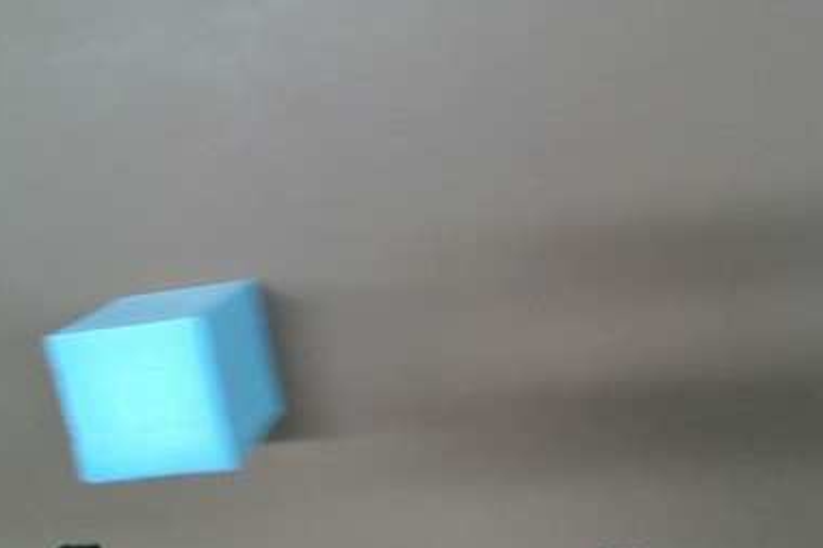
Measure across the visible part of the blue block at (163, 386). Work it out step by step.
Physical size ≈ 8.7 cm
Opposite edges: (61, 406), (279, 365)
Size in the image = sqrt((279 - 61)^2 + (406 - 365)^2) = 222 px
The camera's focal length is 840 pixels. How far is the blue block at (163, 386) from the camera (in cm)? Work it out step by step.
Depth = focal length * physical size / size in the image = 840 * 8.7 / 222 = 32.9 cm
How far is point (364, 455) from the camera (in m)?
0.364
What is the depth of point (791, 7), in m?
0.304
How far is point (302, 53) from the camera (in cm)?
33.2
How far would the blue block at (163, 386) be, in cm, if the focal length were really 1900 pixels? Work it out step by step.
Depth = focal length * physical size / size in the image = 1900 * 8.7 / 222 = 74.5 cm
